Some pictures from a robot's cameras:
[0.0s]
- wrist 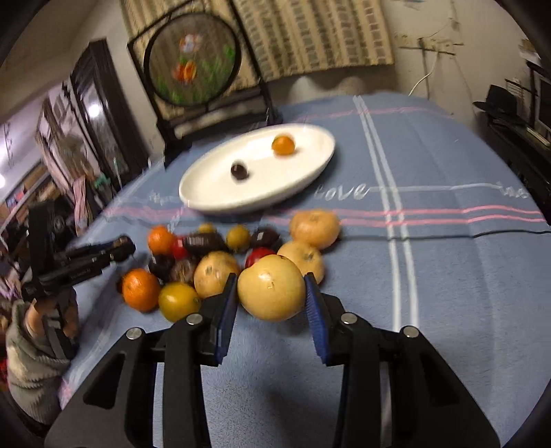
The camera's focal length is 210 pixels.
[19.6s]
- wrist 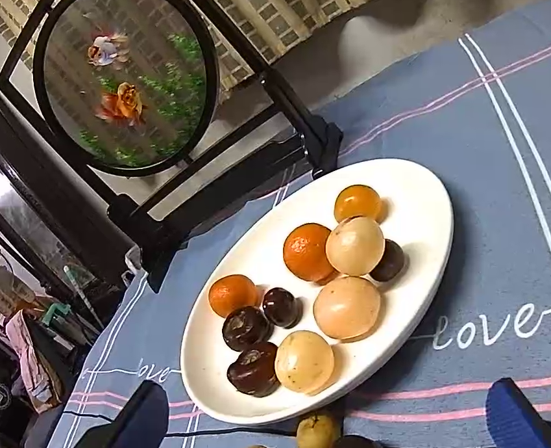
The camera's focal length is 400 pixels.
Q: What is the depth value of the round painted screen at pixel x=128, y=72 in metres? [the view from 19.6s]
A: 0.491 metres.
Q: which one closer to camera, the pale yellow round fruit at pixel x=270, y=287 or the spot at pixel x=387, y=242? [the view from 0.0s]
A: The pale yellow round fruit at pixel x=270, y=287.
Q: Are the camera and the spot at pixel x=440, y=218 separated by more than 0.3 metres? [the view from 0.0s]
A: No.
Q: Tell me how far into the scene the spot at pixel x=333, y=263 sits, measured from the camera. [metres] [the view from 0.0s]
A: 0.174 metres.
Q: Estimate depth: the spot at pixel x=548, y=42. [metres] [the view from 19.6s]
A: 0.323 metres.
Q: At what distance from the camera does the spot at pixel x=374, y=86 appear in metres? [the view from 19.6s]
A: 0.574 metres.
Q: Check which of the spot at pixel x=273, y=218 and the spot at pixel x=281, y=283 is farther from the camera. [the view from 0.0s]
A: The spot at pixel x=273, y=218.
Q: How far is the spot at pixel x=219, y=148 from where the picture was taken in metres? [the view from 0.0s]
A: 0.408 metres.
